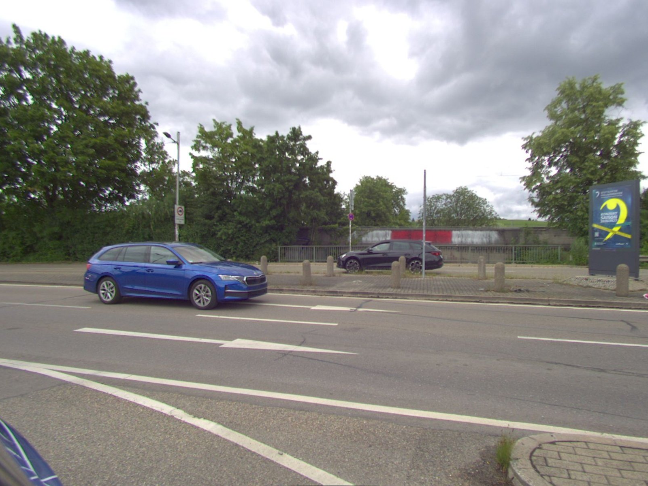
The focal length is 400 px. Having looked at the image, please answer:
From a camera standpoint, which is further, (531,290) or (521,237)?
(521,237)

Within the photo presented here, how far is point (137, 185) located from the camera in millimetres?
28976

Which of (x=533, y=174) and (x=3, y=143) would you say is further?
(x=3, y=143)

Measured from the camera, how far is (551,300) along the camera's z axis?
8.95 m

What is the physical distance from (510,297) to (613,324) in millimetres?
2483

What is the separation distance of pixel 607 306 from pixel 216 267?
856 centimetres

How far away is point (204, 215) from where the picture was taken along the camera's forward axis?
26.8 meters

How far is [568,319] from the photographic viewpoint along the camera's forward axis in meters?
7.39

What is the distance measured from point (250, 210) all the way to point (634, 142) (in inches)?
853

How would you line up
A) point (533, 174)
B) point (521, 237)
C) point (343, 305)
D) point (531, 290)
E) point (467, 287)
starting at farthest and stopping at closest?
1. point (521, 237)
2. point (533, 174)
3. point (467, 287)
4. point (531, 290)
5. point (343, 305)

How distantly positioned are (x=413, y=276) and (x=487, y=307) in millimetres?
5379

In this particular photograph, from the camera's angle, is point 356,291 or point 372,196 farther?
point 372,196

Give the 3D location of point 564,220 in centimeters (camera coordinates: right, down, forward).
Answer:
(1393, -127, 2295)

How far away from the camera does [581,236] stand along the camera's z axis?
21.9 metres

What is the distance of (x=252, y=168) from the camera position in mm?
26938

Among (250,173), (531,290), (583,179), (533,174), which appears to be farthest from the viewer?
(250,173)

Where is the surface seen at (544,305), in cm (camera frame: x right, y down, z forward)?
(497, 136, 895)

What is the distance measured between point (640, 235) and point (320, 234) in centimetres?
2392

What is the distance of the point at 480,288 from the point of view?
11.1 m

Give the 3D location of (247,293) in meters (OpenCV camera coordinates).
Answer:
(-1.80, 1.15, 9.61)

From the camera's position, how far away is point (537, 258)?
25255mm

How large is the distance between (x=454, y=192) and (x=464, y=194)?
2.10 meters

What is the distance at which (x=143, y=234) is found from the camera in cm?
2813
